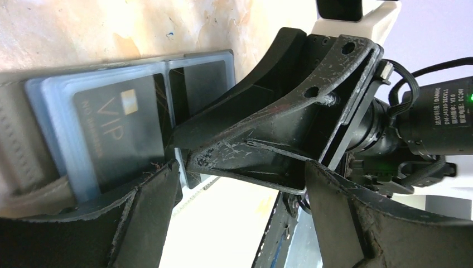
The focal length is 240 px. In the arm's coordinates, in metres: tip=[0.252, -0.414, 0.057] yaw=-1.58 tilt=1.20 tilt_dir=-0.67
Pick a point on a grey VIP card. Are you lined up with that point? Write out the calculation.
Grey VIP card: pixel (115, 107)
Spot straight below the gripper: (240, 165)
Offset right in the picture ≈ -0.058 m
Offset up in the picture ≈ 0.033 m
Picture right, in the arm's axes = (cos(yaw), sin(yaw)) = (cos(-1.58), sin(-1.58)) = (-0.009, -1.000)
Picture up, in the arm's axes = (-sin(yaw), cos(yaw)) = (1.000, -0.009)
Move = offset right × picture right + offset up × picture up = -0.058 × (-0.009, -1.000) + 0.033 × (1.000, -0.009) = (0.034, 0.058) m
Goal = tip + move = (0.252, -0.414) + (0.034, 0.058) = (0.286, -0.356) m
Distance to move = √(0.034² + 0.058²) = 0.067 m
Lined up (within 0.02 m)? 0.067 ≥ 0.02, so no
